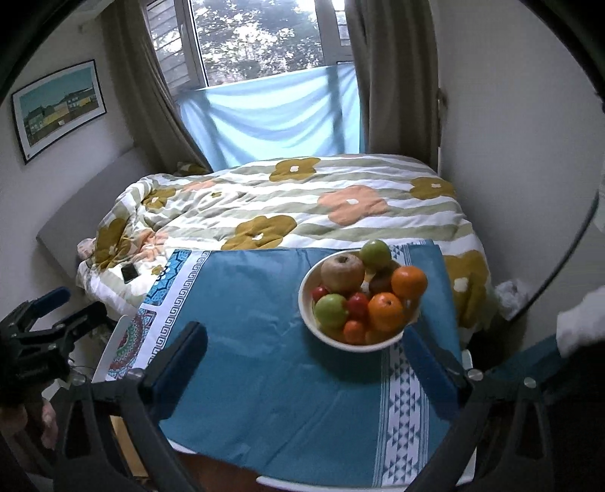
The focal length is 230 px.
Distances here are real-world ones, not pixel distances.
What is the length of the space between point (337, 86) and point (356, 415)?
1638 mm

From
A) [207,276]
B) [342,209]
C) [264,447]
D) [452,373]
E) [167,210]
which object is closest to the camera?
[452,373]

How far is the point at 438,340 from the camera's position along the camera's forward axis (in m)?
0.299

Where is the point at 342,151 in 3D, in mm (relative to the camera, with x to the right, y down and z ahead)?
(278, -760, 1525)

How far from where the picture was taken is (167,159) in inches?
59.82

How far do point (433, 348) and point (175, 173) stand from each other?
78.34 inches

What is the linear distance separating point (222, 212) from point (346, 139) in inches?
39.96

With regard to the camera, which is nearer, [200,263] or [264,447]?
[264,447]

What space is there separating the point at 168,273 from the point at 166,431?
375 mm

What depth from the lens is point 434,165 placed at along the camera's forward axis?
1240mm

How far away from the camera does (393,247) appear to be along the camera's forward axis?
0.458 metres

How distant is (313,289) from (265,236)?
1.645ft

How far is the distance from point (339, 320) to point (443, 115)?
1.384 m

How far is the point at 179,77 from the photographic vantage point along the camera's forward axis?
3.723 ft

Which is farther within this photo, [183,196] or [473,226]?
[183,196]

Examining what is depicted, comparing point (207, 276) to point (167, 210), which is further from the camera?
point (167, 210)

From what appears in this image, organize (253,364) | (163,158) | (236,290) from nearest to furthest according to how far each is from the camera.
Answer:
(253,364), (236,290), (163,158)

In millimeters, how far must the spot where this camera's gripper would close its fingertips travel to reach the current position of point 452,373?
84

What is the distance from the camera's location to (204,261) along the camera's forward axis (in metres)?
0.521

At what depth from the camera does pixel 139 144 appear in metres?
1.322

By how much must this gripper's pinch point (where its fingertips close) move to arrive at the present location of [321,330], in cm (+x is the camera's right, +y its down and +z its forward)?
(2.6, 7.3, 21.1)

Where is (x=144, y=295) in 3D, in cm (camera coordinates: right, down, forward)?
(-59.4, 14.1, 70.6)

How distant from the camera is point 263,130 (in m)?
1.459

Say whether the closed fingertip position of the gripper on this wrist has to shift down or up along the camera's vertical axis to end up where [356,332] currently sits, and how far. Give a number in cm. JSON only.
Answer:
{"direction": "down", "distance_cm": 6.7}

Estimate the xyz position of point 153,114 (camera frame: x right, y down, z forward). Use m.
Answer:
(-1.119, -1.069, 1.207)

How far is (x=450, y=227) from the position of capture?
70.2cm

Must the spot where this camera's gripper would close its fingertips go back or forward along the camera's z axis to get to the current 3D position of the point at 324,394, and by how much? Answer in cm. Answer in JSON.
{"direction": "forward", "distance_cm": 15.3}
